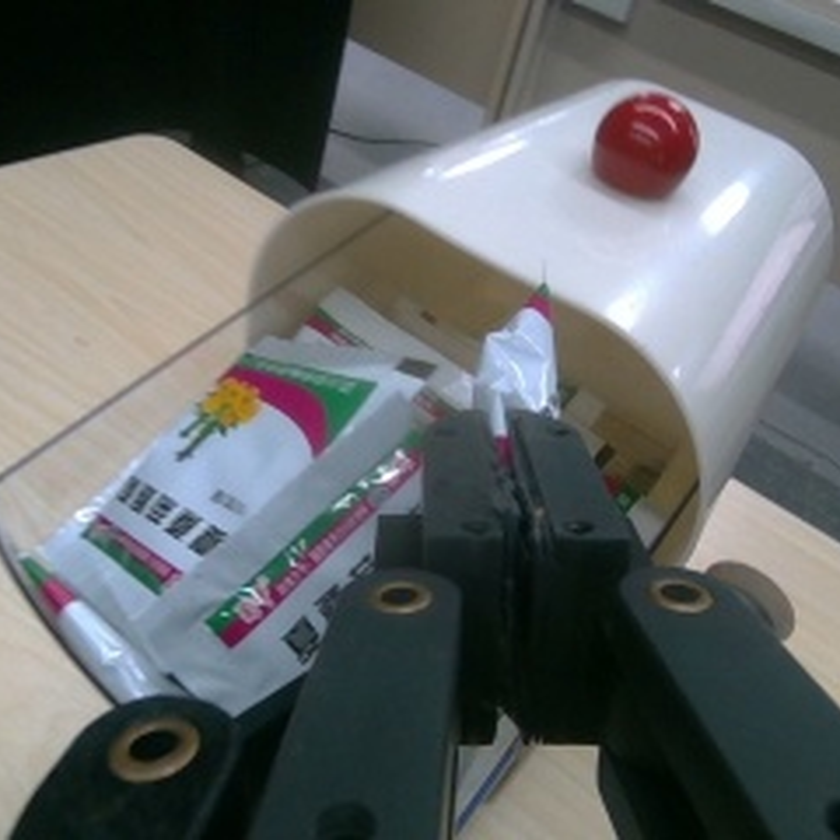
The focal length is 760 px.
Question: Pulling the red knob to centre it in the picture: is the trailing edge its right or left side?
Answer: right

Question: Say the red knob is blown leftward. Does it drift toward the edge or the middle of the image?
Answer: the middle

